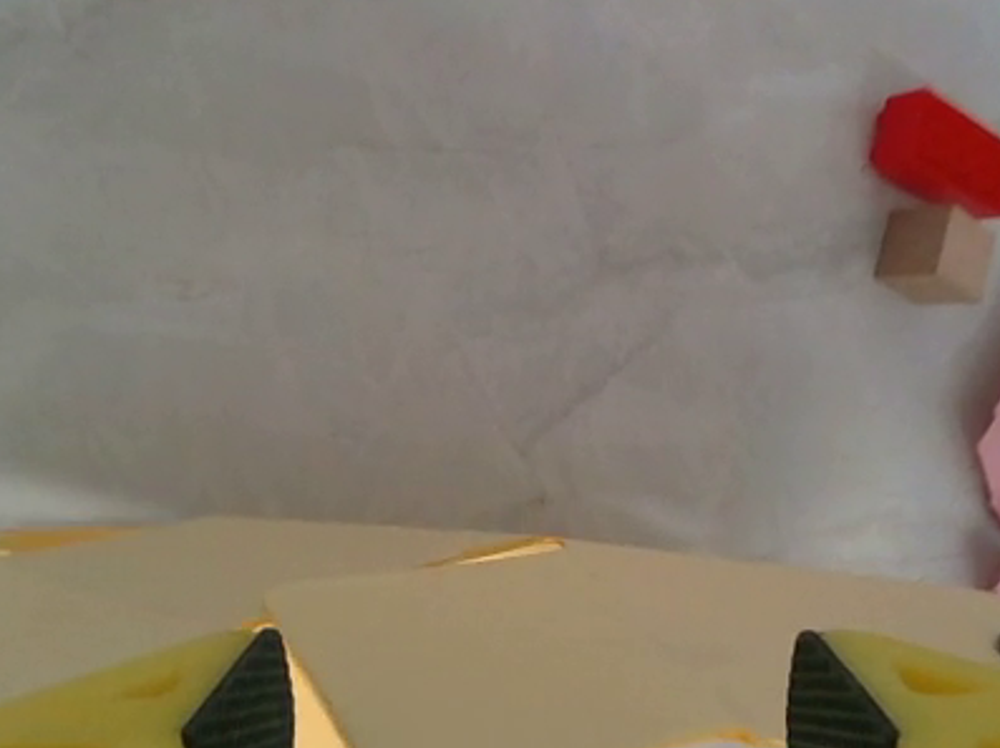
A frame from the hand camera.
Operator: Is there more horizontal room between the red block seen at 933,152 and the left edge of the photo than between it and the right edge?
Robot: Yes.
Operator: If you stood behind the camera looking the way it points, which hand would be on the side of the small wooden cube seen at 938,248: right or left?
Robot: Right.
